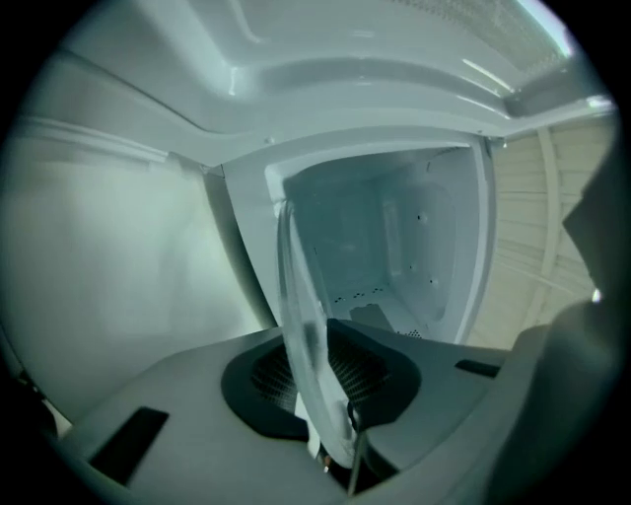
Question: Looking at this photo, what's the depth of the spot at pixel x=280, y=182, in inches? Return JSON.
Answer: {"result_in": 5.2}

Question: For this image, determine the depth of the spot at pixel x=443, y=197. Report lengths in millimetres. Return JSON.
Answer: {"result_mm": 139}

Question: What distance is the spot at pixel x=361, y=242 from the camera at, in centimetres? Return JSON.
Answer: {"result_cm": 36.0}

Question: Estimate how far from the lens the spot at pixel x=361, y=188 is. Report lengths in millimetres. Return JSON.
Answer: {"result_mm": 319}

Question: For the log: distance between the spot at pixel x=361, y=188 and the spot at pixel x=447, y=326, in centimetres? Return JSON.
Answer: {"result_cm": 31.4}

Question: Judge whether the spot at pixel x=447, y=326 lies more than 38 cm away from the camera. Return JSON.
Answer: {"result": false}

